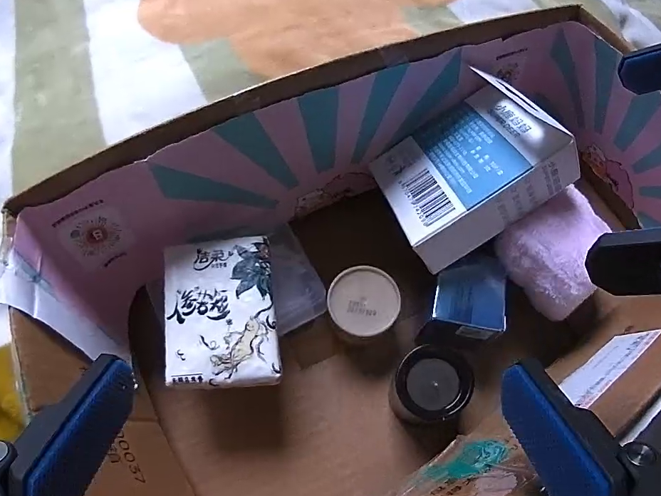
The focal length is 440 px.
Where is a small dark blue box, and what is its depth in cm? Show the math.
Pixel: (467, 298)
Edges: (463, 259), (466, 338)
Apparent span = √((466 − 463)² + (338 − 259)²) = 79 px
True span ≈ 3.8 cm
Distance = focal length × true span / apparent span = 440 × 3.8 / 79 = 21.2 cm
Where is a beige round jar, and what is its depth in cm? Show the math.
Pixel: (364, 300)
Edges: (357, 345), (369, 265)
Apparent span = √((369 − 357)² + (345 − 265)²) = 81 px
True span ≈ 4.0 cm
Distance = focal length × true span / apparent span = 440 × 4.0 / 81 = 21.7 cm
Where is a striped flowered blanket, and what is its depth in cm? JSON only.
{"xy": [104, 13], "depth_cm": 31.7}
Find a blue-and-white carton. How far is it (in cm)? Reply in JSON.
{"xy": [475, 174], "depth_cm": 18.9}
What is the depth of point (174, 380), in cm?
17.1
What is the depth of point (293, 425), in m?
0.206
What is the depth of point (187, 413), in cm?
20.7
